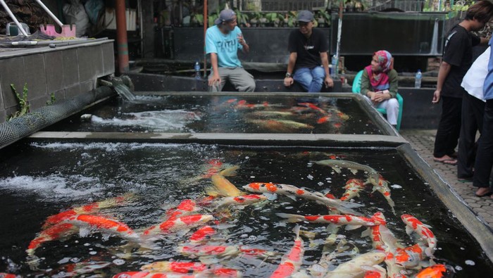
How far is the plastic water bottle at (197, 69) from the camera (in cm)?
915.6
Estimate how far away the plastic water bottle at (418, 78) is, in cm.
885.2
